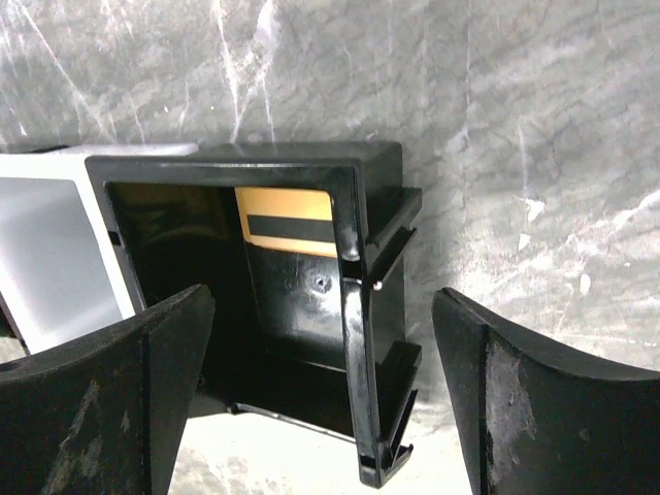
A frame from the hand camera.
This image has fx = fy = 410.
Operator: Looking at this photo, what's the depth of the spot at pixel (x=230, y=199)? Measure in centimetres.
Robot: roughly 22.4 centimeters
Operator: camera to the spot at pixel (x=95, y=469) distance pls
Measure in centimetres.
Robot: roughly 7.7 centimeters
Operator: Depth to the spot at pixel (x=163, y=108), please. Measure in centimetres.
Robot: roughly 23.6 centimeters
